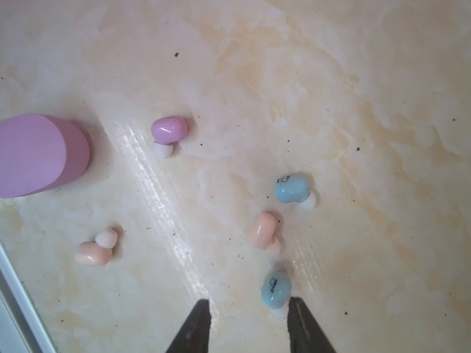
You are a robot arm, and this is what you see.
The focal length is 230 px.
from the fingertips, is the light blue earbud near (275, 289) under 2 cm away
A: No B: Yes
A
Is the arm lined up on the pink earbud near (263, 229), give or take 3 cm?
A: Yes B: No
A
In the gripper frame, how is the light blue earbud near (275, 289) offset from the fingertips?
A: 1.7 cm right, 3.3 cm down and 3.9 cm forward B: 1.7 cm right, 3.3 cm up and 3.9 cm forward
A
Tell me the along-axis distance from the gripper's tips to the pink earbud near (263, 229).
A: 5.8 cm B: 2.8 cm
A
